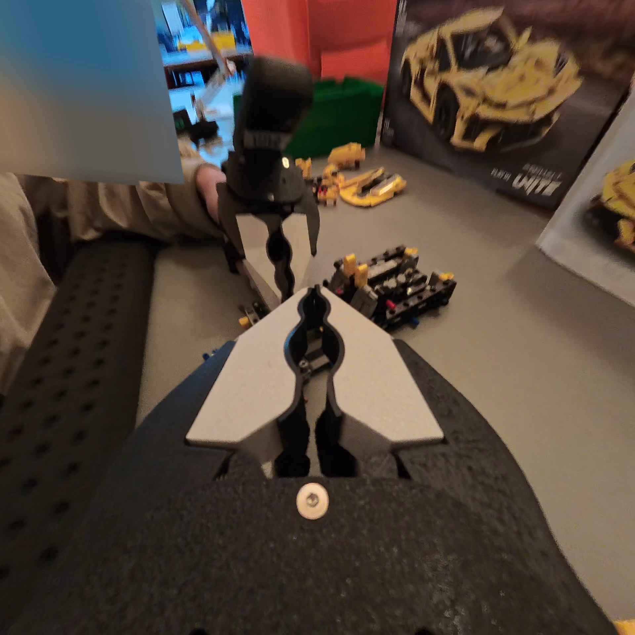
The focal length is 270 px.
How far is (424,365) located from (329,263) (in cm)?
25.3

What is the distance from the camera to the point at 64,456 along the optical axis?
17.5 centimetres

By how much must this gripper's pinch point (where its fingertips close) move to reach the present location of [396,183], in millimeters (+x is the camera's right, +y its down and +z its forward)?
(125, -195, 265)

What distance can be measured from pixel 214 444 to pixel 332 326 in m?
0.056

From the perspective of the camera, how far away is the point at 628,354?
21.1cm

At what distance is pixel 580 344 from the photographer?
221 mm

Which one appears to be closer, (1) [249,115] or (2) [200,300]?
(1) [249,115]

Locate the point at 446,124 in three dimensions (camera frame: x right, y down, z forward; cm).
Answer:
(21.2, -31.8, 43.8)

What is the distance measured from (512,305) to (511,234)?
129 millimetres

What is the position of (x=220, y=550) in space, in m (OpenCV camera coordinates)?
(-0.016, 0.038, 0.044)

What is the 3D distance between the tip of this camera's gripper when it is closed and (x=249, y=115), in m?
0.141

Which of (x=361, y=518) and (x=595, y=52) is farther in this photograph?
(x=595, y=52)

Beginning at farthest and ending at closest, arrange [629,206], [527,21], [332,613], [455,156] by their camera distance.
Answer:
[455,156]
[527,21]
[629,206]
[332,613]

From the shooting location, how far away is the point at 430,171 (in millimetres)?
480

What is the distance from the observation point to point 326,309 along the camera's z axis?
0.116 m

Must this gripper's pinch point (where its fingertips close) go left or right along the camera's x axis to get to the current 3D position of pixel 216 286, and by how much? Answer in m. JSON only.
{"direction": "left", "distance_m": 0.118}

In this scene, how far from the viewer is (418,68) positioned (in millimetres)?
446

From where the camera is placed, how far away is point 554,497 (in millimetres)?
155

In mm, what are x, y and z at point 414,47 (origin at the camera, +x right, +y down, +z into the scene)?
(160, -446, 440)

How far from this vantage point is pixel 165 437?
0.065m

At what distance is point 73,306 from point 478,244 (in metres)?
0.457

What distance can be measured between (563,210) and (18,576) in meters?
0.496

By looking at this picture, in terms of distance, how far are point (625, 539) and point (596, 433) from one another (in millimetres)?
58

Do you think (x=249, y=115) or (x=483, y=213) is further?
(x=483, y=213)

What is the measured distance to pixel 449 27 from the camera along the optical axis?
1.258 feet

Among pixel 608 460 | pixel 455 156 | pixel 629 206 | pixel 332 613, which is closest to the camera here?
pixel 332 613

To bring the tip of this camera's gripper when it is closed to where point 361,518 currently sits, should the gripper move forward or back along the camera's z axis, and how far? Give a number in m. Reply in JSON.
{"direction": "back", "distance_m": 0.105}
